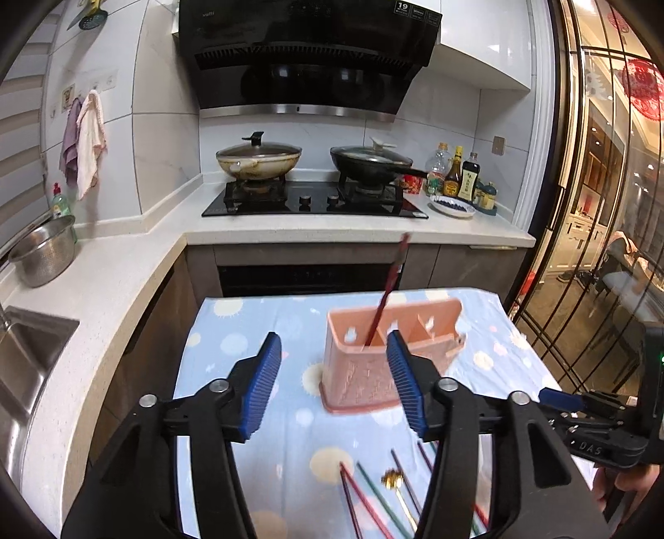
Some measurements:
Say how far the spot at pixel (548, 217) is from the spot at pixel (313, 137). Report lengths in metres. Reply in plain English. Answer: The straight-line distance between the spot at pixel (548, 217) and the spot at pixel (313, 137) is 1.132m.
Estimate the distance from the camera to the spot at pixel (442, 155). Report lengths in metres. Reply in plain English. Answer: The range from the camera to the spot at pixel (442, 155) is 1.112m.
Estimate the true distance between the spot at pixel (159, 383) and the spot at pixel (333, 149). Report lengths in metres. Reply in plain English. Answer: The vector from the spot at pixel (159, 383) to the spot at pixel (333, 149) has a length of 0.942m.
